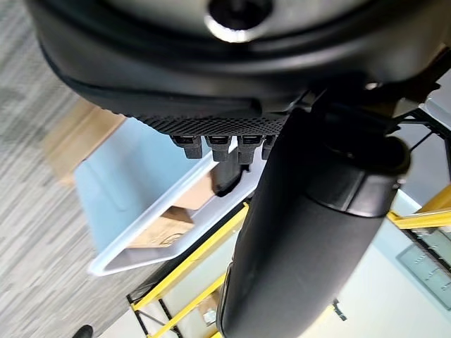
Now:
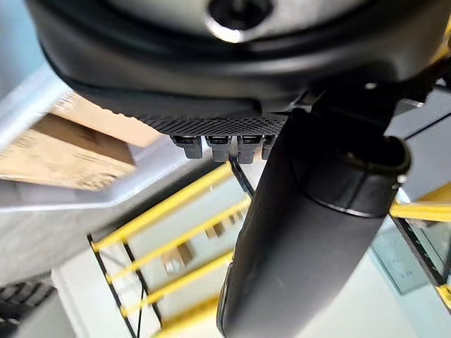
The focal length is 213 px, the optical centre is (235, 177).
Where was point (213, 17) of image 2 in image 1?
on the gripper
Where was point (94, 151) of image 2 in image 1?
[175, 219]
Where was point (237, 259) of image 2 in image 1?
on the gripper
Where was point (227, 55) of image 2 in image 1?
on the gripper
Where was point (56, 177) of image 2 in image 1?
[149, 242]
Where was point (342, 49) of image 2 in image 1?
on the gripper
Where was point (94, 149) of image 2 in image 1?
[174, 218]
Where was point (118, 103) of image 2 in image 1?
on the gripper
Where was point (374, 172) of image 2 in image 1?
on the gripper
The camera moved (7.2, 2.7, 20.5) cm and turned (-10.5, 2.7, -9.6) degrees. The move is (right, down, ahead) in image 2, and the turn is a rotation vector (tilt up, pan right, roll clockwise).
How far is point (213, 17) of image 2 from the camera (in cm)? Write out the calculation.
Match in image 1: it moves with the camera, so can't triangulate
Depth ≈ 4.0 cm
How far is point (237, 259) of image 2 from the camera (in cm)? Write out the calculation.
Match in image 1: it moves with the camera, so can't triangulate
Depth ≈ 7.3 cm
